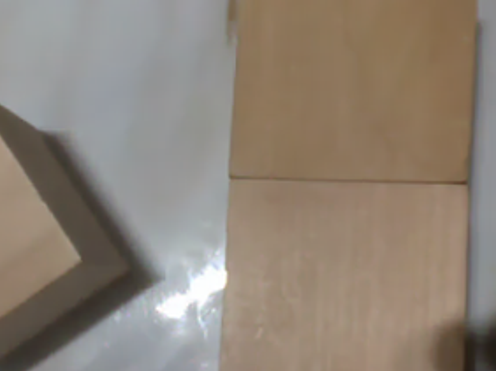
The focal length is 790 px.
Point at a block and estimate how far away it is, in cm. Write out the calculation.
Pixel: (356, 18)
Edge pixels: (238, 62), (474, 67)
Span in the image = sqrt((474 - 238)^2 + (67 - 62)^2) = 236 px
Physical span: about 5.7 cm
Depth = focal length * physical span / span in the image = 790 * 5.7 / 236 = 19.1 cm
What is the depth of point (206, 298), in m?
0.256
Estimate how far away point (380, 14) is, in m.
0.194
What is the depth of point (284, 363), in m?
0.193
